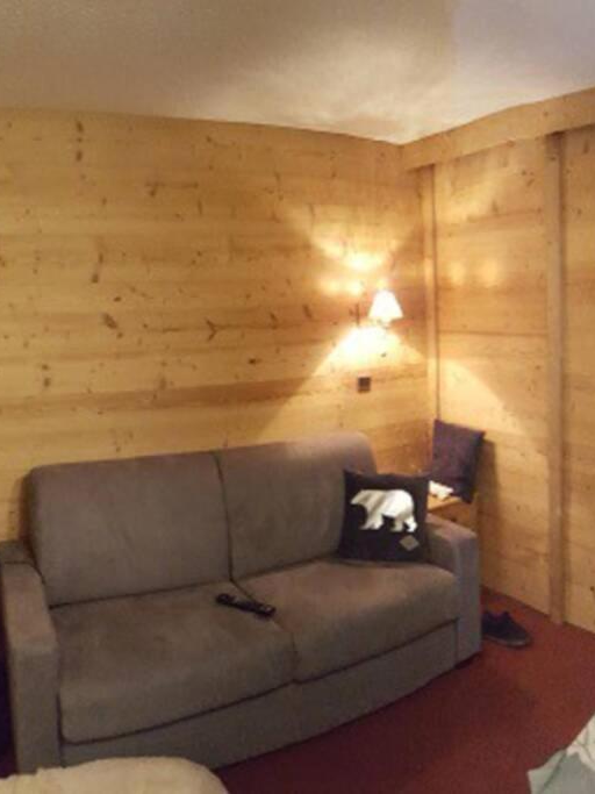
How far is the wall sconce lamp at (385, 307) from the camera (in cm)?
418.0
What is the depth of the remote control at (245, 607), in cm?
299.2
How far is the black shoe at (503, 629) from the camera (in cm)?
368.8
